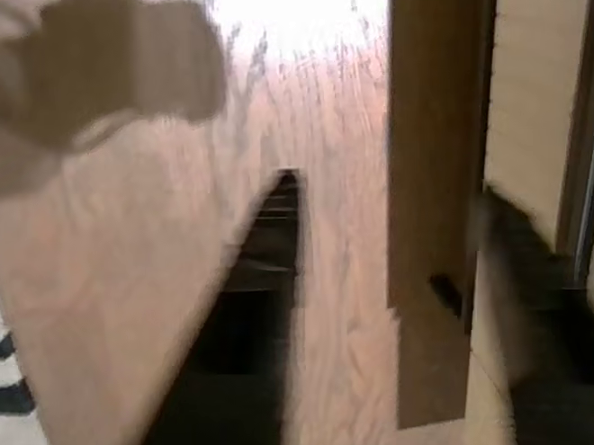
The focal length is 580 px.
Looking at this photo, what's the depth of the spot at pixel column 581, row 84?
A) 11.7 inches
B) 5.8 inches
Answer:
A) 11.7 inches
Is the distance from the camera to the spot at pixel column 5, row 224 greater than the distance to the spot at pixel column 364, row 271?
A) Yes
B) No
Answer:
B) No
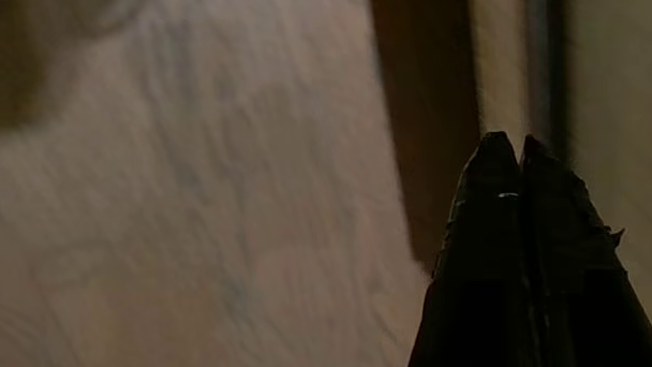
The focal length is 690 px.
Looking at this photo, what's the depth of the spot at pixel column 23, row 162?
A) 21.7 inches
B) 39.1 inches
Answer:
A) 21.7 inches
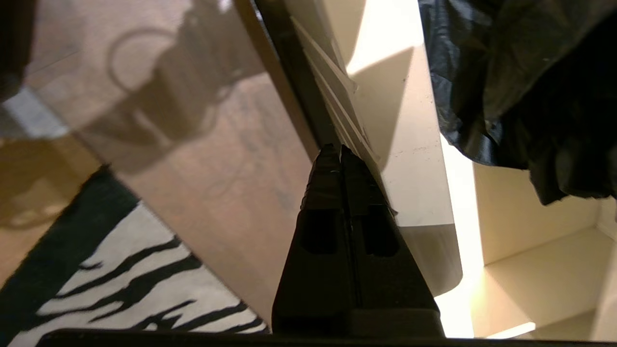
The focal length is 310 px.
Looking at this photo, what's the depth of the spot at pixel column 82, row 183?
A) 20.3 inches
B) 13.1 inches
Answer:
A) 20.3 inches
